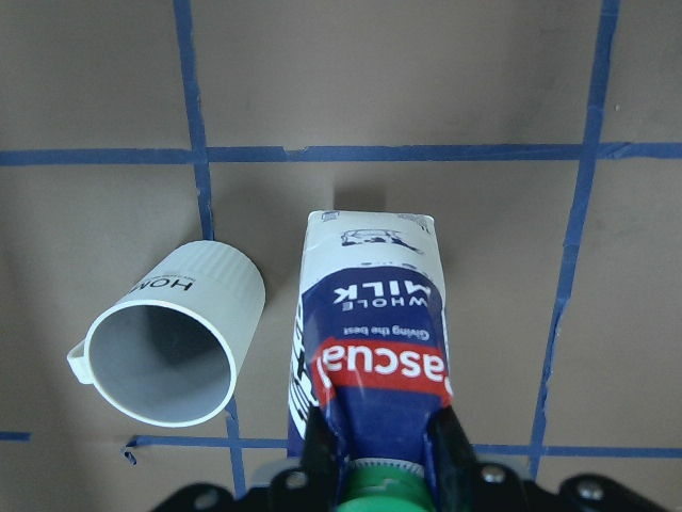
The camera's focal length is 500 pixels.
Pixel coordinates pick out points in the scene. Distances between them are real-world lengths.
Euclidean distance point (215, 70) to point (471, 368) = 10.5in.
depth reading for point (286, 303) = 13.9in.
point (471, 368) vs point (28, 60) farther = Point (471, 368).
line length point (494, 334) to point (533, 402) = 2.7in.
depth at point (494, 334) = 13.9in.
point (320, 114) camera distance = 11.9in.
